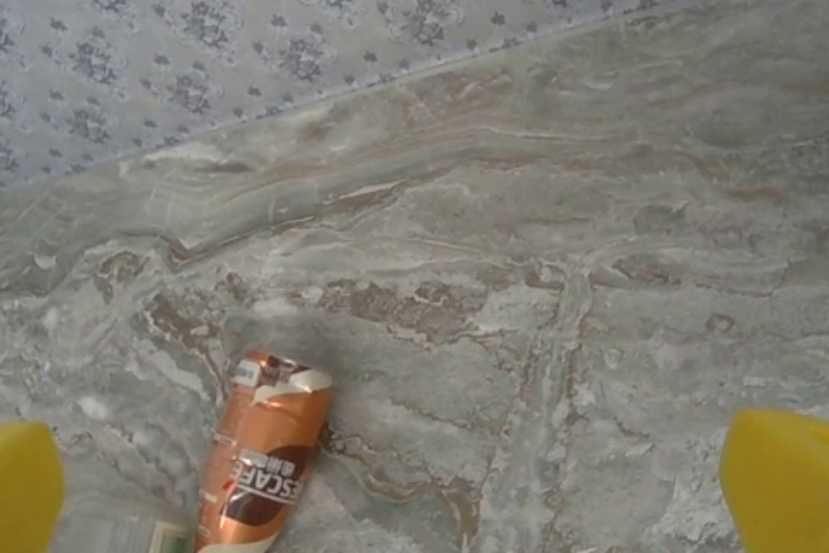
the brown-orange bottle distance from fingertips - 30.8 cm
